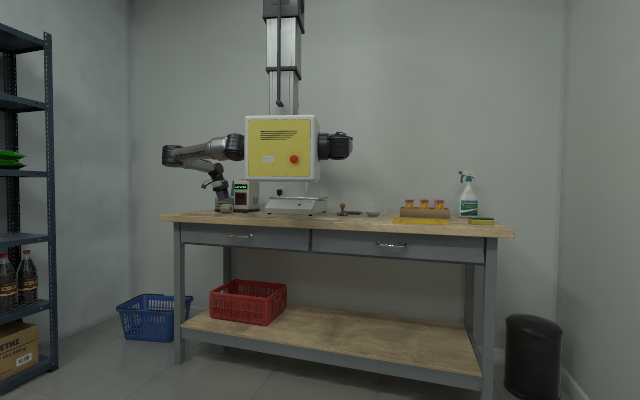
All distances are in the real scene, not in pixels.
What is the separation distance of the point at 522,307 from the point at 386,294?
2.597 ft

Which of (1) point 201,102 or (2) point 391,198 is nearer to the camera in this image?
(2) point 391,198

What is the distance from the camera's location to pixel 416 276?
6.624ft

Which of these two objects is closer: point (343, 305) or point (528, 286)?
point (528, 286)

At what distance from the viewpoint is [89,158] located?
2.323 m

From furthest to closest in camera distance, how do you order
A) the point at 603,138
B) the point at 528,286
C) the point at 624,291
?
1. the point at 528,286
2. the point at 603,138
3. the point at 624,291

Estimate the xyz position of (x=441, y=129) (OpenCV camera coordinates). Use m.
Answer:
(0.759, -0.440, 1.948)

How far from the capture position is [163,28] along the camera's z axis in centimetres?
252.9

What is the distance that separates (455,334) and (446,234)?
2.499ft

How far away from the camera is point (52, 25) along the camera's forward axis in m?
2.070

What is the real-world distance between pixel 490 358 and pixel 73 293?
265.7 cm

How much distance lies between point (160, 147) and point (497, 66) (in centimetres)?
250.3

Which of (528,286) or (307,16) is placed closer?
(528,286)

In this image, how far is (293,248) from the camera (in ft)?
5.310

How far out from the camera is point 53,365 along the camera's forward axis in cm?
178.0

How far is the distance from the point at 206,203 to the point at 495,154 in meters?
2.058

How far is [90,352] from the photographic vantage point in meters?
1.990

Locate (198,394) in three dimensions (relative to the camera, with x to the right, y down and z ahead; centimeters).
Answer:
(-62.2, 99.5, 159.6)

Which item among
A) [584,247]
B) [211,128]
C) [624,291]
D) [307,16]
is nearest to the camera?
[624,291]

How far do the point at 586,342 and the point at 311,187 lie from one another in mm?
1694

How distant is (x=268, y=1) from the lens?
4.202ft

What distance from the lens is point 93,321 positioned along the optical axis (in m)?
2.377

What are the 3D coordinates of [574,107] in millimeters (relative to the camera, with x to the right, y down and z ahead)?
(1338, -486, 1639)
